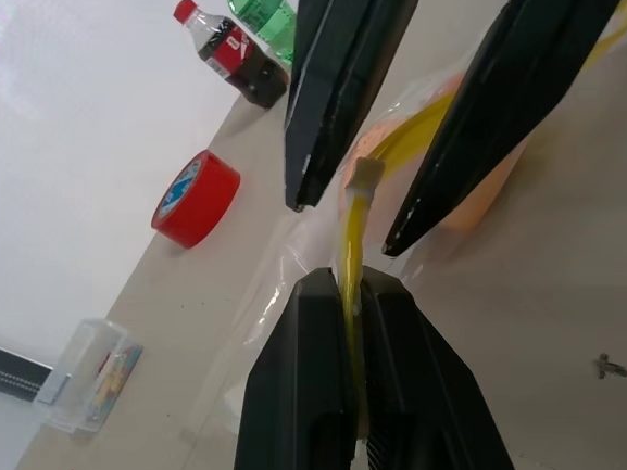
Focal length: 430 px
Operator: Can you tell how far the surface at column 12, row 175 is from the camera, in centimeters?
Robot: 67.7 centimeters
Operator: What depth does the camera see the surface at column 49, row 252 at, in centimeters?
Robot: 71.2 centimeters
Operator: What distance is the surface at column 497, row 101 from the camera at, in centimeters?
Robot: 8.0 centimeters
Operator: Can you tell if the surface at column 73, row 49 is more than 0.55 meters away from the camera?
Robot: yes
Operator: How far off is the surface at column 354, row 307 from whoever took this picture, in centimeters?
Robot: 7.9 centimeters
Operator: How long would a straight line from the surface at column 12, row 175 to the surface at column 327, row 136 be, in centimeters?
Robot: 77.6 centimeters
